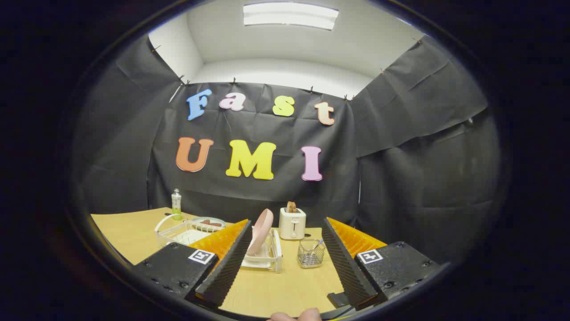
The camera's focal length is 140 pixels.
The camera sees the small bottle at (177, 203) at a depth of 588 mm.
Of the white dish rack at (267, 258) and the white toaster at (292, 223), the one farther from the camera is the white toaster.
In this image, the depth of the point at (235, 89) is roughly 1090 mm.
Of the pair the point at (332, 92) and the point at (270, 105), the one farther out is the point at (332, 92).
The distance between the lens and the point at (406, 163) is 639 mm.
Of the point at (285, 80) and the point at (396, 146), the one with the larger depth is the point at (285, 80).
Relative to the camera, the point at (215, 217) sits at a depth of 864 mm.
